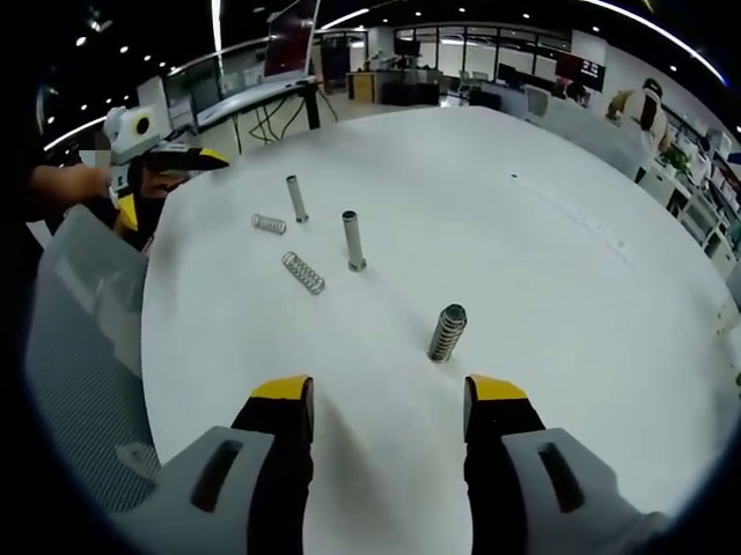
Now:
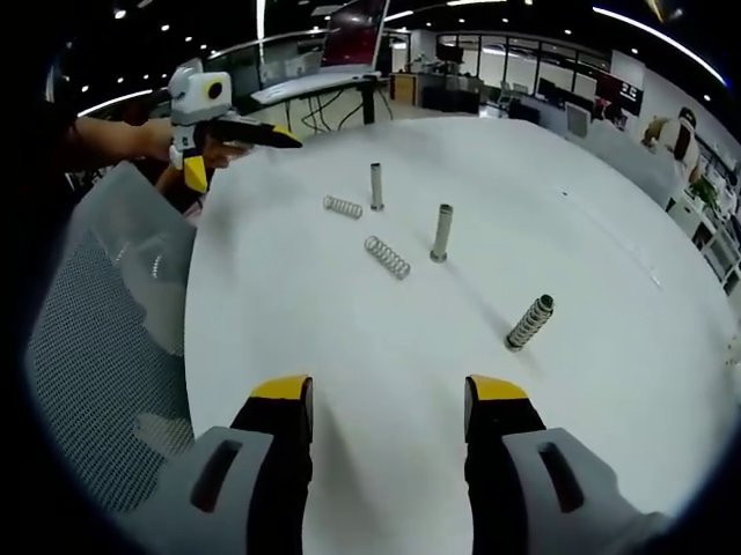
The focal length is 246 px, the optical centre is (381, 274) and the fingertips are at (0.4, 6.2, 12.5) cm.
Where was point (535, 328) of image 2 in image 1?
[453, 340]
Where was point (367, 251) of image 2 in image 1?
[286, 268]
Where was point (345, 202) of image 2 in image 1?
[270, 219]
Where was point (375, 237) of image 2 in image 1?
[292, 252]
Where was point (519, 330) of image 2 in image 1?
[436, 343]
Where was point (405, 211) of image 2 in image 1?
[331, 219]
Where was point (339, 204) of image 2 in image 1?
[265, 221]
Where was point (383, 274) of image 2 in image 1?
[300, 291]
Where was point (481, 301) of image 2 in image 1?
[402, 310]
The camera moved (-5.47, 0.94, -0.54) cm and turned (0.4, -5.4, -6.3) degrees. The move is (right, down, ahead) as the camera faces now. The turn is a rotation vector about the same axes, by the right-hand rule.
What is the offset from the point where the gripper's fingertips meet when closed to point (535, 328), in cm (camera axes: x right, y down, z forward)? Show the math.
Match in image 1: (453, 340)
Lens distortion: too large to triangulate
Estimated depth ≈ 14.4 cm
Right of the camera ≈ 10.7 cm
Down from the camera ≈ 3.8 cm
From the fingertips = (right, down, depth) - fingertips = (10.7, 3.8, 14.4) - (0.4, 6.2, 12.5) = (10.3, -2.4, 1.9) cm
Between the fingers? no
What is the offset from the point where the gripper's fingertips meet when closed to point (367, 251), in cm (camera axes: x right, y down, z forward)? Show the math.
Match in image 1: (286, 268)
Lens distortion: too large to triangulate
Estimated depth ≈ 24.3 cm
Right of the camera = (x - centre x) · depth / focal length = (367 - 381) · 24.3 / 246 = -1.4 cm
Down from the camera = (y - centre y) · depth / focal length = (251 - 274) · 24.3 / 246 = -2.3 cm
From the fingertips = (right, down, depth) - fingertips = (-1.4, -2.3, 24.3) - (0.4, 6.2, 12.5) = (-1.8, -8.5, 11.8) cm
Between the fingers? no
